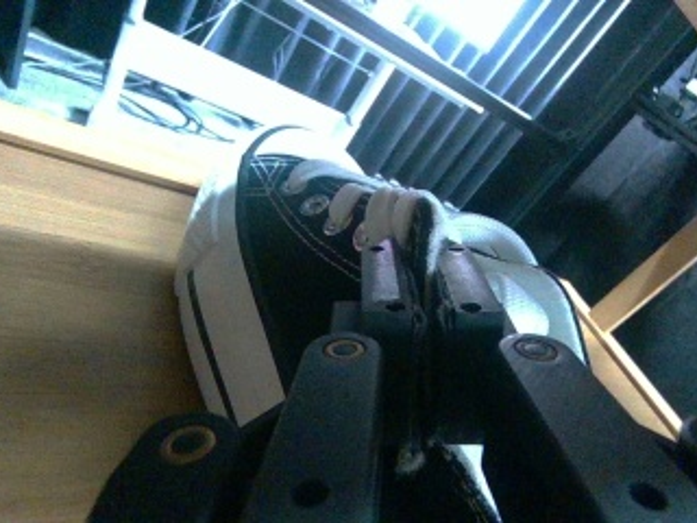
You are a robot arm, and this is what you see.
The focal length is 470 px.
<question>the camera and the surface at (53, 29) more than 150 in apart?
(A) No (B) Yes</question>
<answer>(A) No</answer>
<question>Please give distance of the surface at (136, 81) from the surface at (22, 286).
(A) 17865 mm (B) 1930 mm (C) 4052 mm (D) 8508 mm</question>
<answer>(B) 1930 mm</answer>
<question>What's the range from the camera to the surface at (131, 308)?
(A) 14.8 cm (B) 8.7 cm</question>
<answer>(A) 14.8 cm</answer>
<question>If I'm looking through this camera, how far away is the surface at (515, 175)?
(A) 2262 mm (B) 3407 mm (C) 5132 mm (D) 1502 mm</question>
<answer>(D) 1502 mm</answer>
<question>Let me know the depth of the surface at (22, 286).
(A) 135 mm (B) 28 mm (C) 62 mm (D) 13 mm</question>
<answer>(A) 135 mm</answer>
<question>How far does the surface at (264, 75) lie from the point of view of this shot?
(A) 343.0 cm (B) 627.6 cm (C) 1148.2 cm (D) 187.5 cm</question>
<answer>(D) 187.5 cm</answer>
